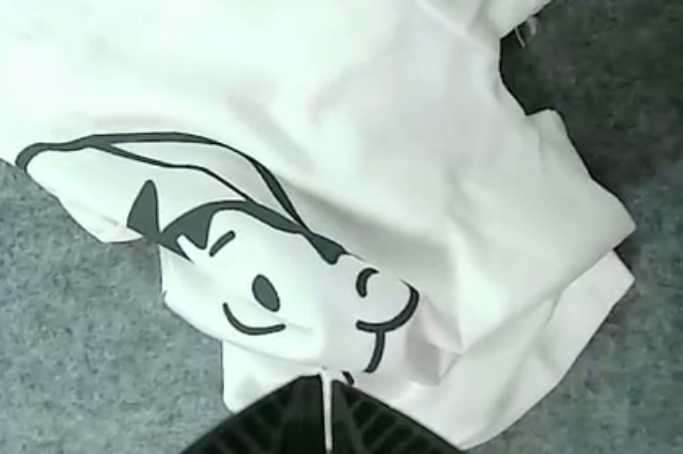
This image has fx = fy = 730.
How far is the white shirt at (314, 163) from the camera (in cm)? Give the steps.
True size ≈ 15.7 cm
Endpoints: (18, 163), (581, 163)
Size in the image = 581 − 18 = 563 px
Distance = focal length × true size ÷ size in the image = 730 × 15.7 ÷ 563 = 20.4 cm
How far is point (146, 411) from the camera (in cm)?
27.0
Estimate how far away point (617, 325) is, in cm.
23.3
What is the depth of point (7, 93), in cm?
20.9
